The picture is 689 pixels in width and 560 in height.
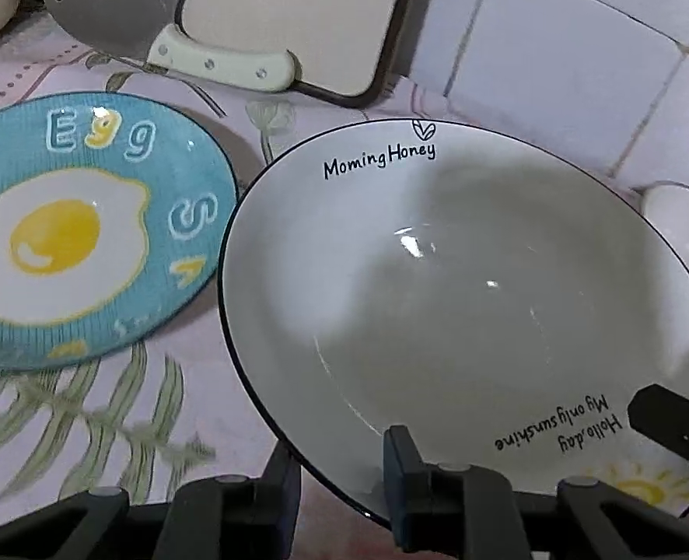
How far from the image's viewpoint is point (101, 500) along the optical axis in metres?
0.087

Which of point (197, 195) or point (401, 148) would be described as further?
point (197, 195)

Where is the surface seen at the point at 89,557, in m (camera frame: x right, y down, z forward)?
(-0.036, 0.039, 0.069)

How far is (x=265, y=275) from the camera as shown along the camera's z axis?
0.196 m

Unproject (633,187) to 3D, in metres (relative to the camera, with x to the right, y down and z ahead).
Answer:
(0.240, -0.079, 0.440)

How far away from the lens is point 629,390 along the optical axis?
8.10 inches

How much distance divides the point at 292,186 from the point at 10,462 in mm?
171

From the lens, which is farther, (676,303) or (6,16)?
(6,16)

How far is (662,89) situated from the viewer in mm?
373

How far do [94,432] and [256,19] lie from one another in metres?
0.300

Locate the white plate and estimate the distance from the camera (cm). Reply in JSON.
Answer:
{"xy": [472, 299], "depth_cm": 22.9}

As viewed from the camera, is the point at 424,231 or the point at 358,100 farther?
the point at 358,100

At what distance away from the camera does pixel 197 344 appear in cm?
27.4

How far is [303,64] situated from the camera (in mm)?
399

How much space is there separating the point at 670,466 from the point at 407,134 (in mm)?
174

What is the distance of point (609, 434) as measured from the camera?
0.630 ft

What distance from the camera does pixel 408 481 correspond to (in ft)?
0.358

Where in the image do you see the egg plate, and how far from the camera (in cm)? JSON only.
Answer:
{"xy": [60, 237], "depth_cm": 29.0}

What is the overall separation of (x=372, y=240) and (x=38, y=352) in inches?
6.35
